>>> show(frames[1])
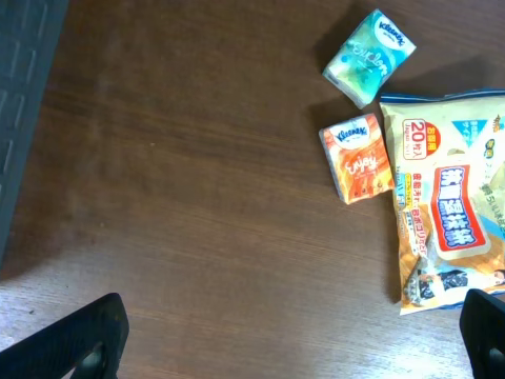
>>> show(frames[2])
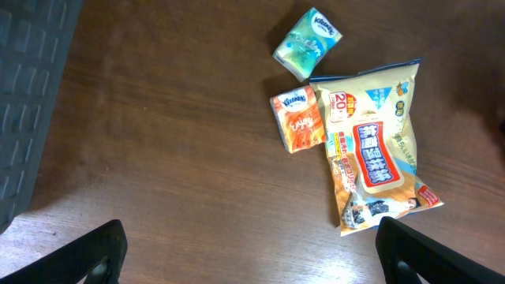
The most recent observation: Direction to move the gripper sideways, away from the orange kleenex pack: left.
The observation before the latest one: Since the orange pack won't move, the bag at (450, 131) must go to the left in the image to meet it.
